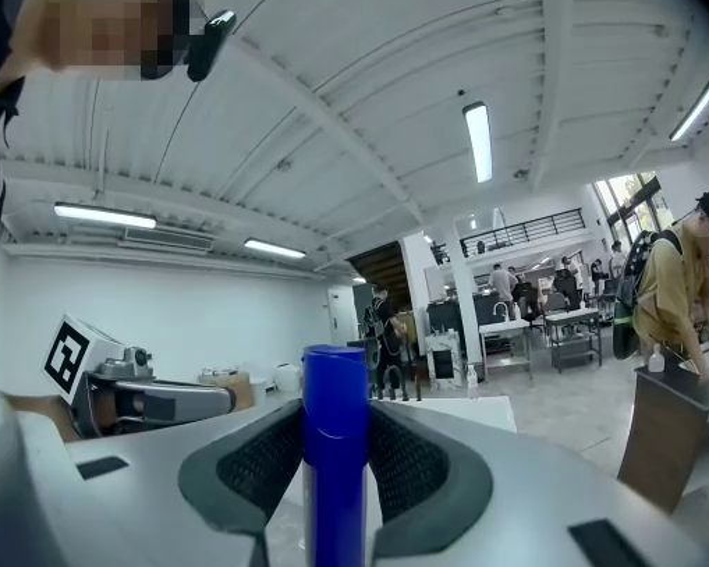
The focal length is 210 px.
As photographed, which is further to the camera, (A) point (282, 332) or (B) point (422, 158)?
(A) point (282, 332)

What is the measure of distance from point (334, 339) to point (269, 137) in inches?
189.69

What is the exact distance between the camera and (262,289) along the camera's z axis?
4351mm

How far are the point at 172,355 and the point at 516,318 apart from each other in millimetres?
5437

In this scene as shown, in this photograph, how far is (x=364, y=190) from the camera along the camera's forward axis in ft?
9.069

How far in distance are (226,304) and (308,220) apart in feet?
7.255

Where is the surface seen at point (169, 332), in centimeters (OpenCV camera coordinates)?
(-295.5, 73.5, 259.9)

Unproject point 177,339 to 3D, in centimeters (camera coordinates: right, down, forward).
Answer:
(-286.4, 86.5, 268.3)

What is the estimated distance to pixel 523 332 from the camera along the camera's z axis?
103.34 inches

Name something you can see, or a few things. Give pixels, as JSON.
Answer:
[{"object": "bottle", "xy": [333, 493]}]

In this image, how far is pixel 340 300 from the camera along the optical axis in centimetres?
601.1

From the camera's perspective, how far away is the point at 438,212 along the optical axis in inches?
138.95

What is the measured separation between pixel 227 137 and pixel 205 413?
7.209ft

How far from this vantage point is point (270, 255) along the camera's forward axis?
4.355 metres

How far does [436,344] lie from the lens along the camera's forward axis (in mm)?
2966

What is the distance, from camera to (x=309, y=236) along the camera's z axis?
3.605 metres

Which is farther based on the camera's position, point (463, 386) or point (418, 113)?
point (463, 386)

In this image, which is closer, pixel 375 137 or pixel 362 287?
pixel 375 137
